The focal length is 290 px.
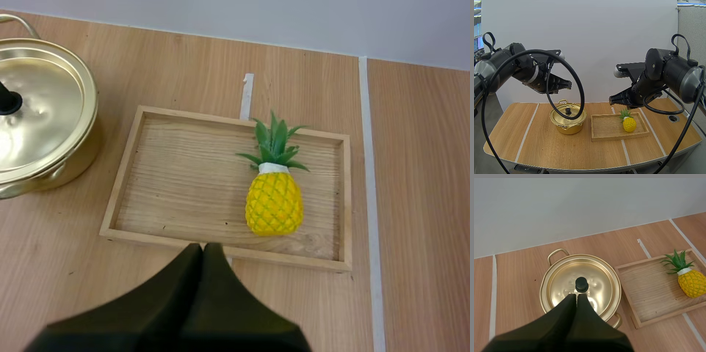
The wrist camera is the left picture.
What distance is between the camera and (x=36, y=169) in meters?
0.26

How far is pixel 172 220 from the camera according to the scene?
12.27 inches

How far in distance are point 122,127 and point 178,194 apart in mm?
120

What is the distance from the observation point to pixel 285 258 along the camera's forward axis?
288mm

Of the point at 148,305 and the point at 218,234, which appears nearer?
the point at 148,305

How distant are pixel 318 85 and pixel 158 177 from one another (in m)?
0.25

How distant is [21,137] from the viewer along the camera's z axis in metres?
0.27

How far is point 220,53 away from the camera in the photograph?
40.8 centimetres

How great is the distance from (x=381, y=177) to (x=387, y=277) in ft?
0.39

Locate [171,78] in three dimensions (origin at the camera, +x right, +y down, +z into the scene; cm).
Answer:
(-8.9, -13.7, 38.8)

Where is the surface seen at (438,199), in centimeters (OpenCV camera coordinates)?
(24.7, 2.5, 34.5)

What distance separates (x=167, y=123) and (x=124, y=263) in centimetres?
17.1

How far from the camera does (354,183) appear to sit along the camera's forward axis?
34.7 centimetres

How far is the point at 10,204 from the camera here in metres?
0.32

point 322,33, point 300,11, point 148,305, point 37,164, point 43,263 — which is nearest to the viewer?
point 148,305

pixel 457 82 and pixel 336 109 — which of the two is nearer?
pixel 336 109

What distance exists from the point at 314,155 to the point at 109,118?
262 mm

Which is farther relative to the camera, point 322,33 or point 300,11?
point 322,33

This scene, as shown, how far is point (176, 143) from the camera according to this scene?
0.34 m

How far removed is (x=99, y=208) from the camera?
321 mm

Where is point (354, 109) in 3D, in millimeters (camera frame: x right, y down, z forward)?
(160, -94, 385)

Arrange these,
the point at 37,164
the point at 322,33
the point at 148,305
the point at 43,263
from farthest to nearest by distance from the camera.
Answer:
the point at 322,33, the point at 43,263, the point at 37,164, the point at 148,305

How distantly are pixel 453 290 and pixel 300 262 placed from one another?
0.586 ft
